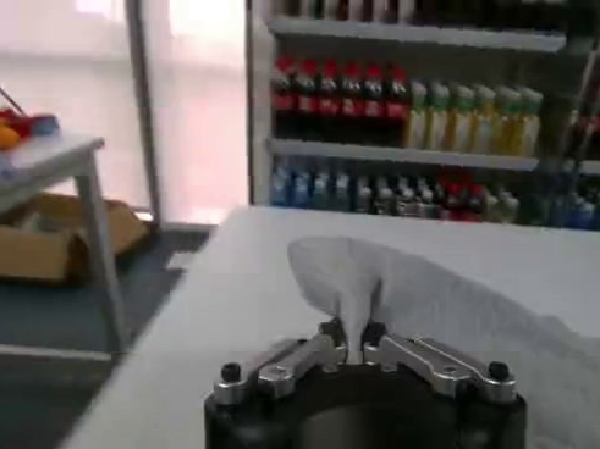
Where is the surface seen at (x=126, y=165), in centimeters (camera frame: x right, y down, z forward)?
(-87.3, -29.9, 210.3)

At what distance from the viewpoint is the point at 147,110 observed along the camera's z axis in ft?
6.376

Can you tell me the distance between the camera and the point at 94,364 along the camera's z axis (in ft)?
4.191

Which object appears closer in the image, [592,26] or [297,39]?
[592,26]

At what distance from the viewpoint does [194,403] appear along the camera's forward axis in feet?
0.914

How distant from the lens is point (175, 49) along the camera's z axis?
184.6 cm

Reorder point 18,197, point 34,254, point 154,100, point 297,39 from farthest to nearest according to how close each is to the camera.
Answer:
point 154,100 → point 34,254 → point 297,39 → point 18,197

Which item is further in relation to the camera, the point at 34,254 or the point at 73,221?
the point at 73,221

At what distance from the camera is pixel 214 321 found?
0.361 metres

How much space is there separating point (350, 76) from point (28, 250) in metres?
1.469

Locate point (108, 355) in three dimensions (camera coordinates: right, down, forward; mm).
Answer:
(-586, 404, 1269)

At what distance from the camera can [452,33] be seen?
3.773 ft

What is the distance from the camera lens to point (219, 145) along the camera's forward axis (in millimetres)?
2006

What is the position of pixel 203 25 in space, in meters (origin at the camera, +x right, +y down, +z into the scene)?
(-0.417, -0.870, 1.793)

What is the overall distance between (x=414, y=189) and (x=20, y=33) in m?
1.880

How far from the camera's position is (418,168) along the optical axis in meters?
1.517

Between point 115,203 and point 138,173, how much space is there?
0.197 metres

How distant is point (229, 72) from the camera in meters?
1.859

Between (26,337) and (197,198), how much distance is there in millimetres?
945

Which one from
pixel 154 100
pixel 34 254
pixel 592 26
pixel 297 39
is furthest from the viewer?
pixel 154 100

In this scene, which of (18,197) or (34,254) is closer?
(18,197)

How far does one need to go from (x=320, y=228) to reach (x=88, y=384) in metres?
1.130

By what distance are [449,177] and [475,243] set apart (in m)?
0.967
